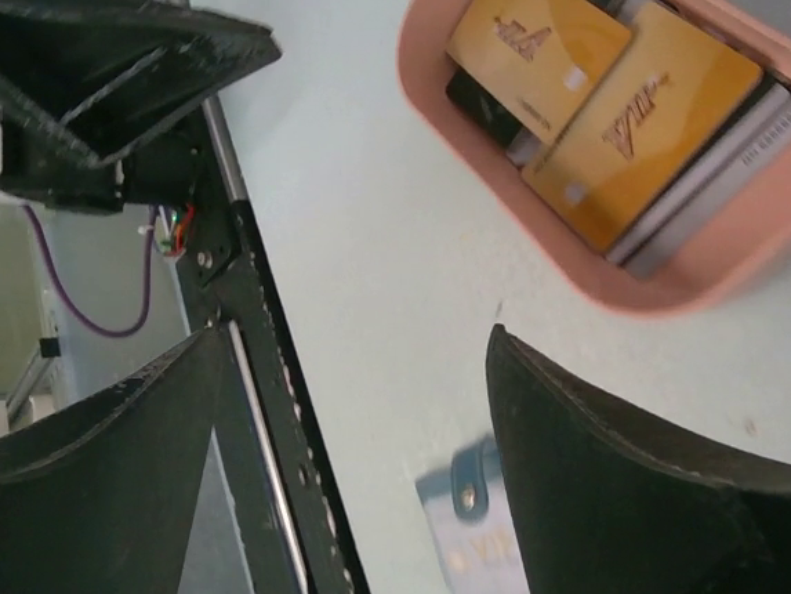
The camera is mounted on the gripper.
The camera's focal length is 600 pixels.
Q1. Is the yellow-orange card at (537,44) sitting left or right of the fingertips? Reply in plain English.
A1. Measured against the claw, the yellow-orange card at (537,44) lies right.

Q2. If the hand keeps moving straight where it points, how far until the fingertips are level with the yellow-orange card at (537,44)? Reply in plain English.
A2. For the fingertips to be even with the yellow-orange card at (537,44), the arm must advance 6.4 in.

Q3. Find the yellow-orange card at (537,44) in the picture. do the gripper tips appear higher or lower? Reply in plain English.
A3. In the picture, the gripper tips appear lower than the yellow-orange card at (537,44).

